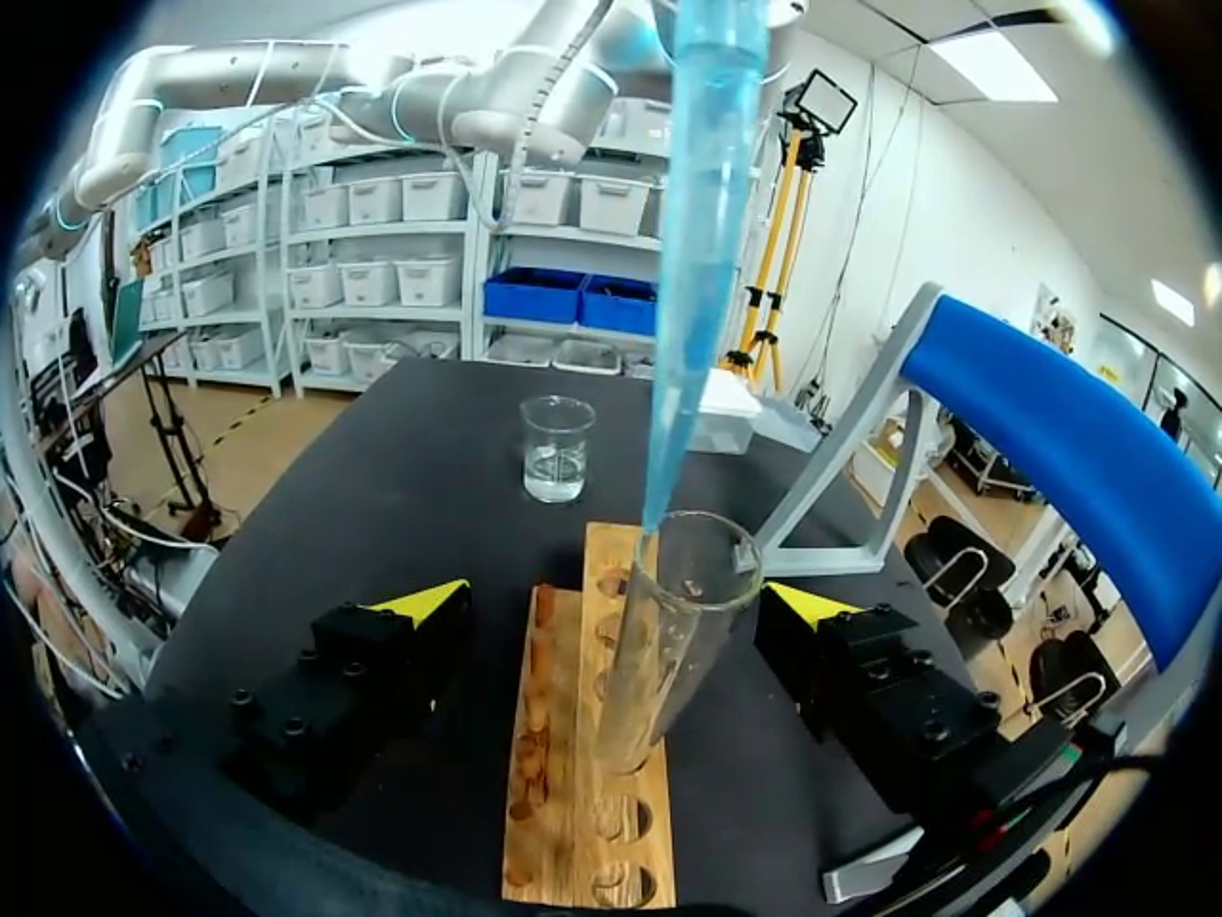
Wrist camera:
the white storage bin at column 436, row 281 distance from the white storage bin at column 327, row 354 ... 821 millimeters
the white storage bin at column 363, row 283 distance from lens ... 1555 millimeters
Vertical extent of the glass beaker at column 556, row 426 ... 80 millimeters
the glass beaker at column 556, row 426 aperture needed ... 52 millimeters
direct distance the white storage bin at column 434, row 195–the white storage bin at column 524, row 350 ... 929 millimeters
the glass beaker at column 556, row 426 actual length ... 100 millimeters
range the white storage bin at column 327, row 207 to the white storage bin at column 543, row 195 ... 1168 millimeters
